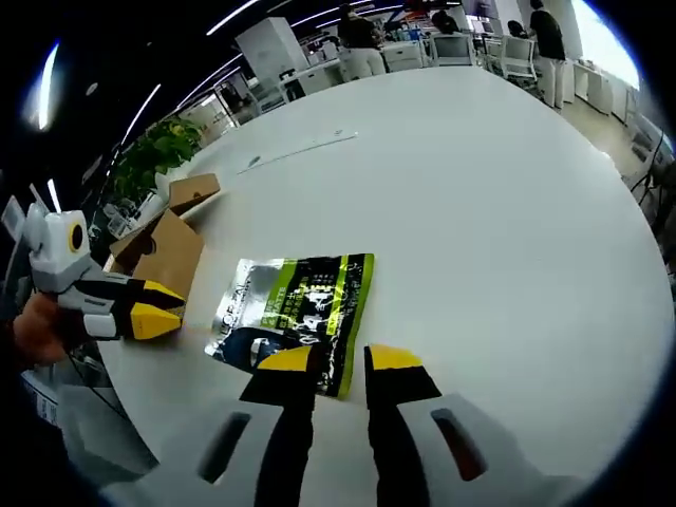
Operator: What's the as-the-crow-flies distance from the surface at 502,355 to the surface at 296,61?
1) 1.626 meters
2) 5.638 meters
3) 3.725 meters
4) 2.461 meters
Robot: 2
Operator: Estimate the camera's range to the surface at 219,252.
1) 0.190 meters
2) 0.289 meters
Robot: 2
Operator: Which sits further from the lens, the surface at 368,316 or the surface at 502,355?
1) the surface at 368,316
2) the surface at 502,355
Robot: 1
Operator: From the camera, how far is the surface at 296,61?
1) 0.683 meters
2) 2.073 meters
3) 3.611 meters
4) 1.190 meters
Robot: 3
